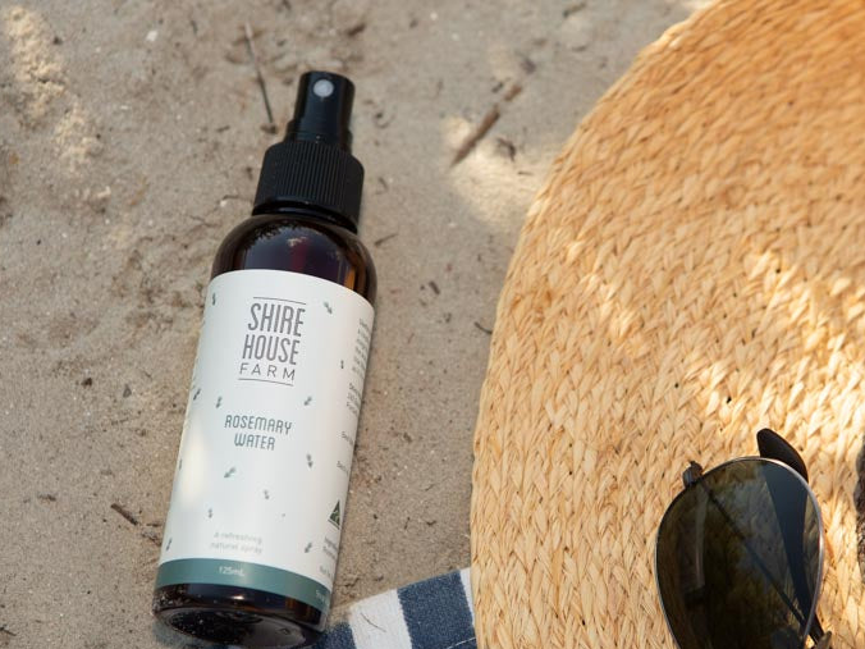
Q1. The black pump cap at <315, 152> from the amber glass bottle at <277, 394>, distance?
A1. Just about 0.070 m.

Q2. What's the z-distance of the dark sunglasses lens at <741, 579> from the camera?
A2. 0.368 m or so.

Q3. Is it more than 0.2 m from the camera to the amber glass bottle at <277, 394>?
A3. Yes.

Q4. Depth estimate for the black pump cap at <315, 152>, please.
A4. About 0.419 m from the camera.

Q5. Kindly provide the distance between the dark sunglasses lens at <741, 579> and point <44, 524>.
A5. Just about 0.207 m.

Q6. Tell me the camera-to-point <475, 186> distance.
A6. Depth: 0.479 m.

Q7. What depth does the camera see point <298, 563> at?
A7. It's 0.402 m away.

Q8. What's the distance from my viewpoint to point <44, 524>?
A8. Close to 0.443 m.

